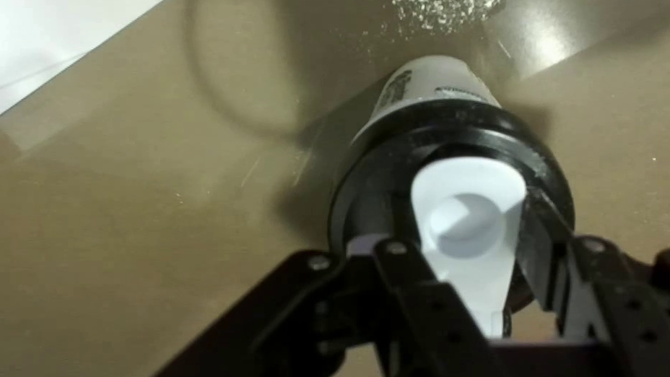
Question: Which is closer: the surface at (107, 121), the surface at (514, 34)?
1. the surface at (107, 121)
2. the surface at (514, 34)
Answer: 2

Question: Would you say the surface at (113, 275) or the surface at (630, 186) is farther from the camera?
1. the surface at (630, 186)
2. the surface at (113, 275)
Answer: 2

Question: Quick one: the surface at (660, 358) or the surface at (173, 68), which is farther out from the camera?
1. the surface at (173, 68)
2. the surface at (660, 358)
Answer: 1

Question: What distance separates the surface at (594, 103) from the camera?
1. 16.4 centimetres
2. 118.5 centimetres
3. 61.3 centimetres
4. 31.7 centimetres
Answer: 4

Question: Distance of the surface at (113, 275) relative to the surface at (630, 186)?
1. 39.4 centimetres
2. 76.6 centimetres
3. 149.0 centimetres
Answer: 1

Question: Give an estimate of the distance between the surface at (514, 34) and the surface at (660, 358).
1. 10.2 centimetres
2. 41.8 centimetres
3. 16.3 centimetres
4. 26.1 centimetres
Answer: 4

